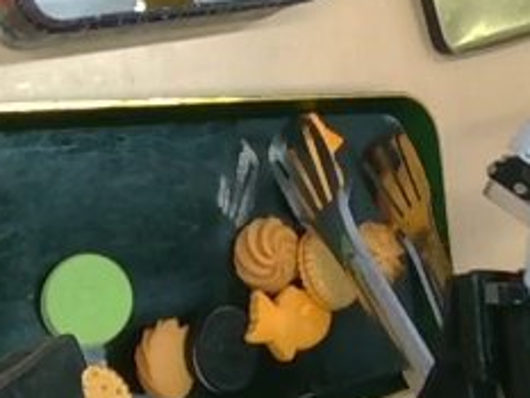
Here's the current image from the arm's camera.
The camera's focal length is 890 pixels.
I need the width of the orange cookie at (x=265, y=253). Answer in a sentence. The span of the orange cookie at (x=265, y=253) from edge to edge is 3.5 centimeters.
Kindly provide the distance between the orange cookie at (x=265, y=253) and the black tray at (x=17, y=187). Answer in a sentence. The straight-line distance between the orange cookie at (x=265, y=253) and the black tray at (x=17, y=187) is 13.4 centimeters.
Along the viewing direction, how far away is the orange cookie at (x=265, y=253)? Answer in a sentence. The z-distance from the camera to the orange cookie at (x=265, y=253) is 48.7 centimeters.
